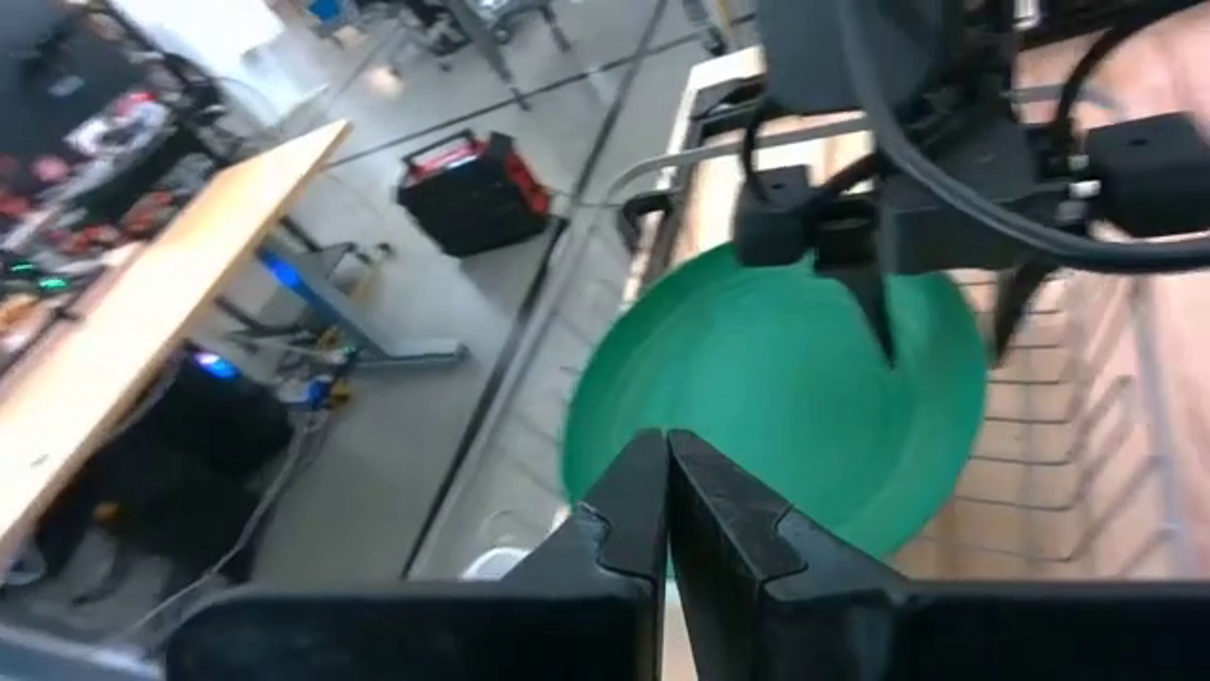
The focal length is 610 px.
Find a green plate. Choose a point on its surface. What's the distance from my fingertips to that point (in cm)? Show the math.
Where the fingertips would meet: pixel (667, 454), depth: about 11.0 cm
Green plate: pixel (738, 358), depth: about 41.1 cm
Ahead = object depth - fingertip depth = 41.1 - 11.0 = 30.1 cm
Right of the fingertips: about 7.6 cm
Down from the fingertips: about -1.1 cm
Distance = sqrt(ahead^2 + right^2 + down^2) = sqrt(30.1^2 + 7.6^2 + (-1.1)^2) = 31.1 cm
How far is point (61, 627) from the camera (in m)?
1.59
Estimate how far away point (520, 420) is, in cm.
184.5
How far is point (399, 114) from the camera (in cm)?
415.3
